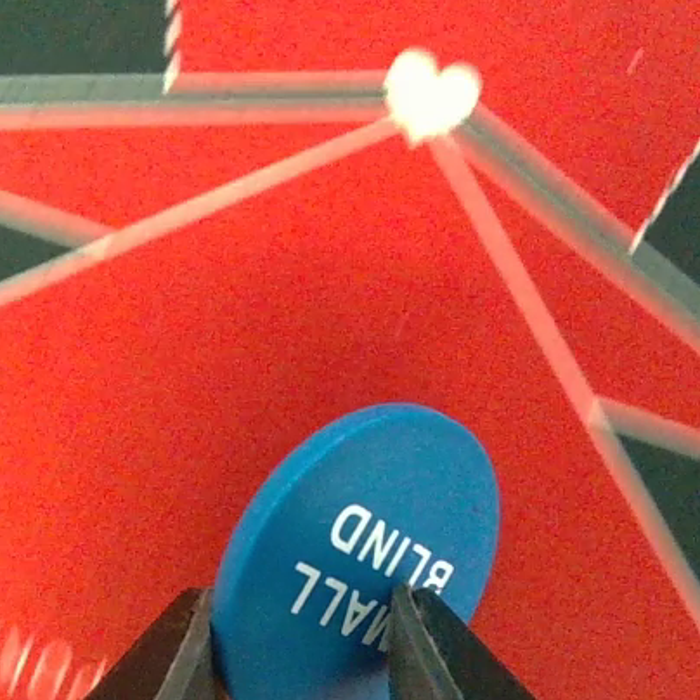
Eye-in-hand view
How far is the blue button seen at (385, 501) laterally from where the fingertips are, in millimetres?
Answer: 10 millimeters to the right
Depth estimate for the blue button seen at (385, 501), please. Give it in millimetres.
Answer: 88 millimeters
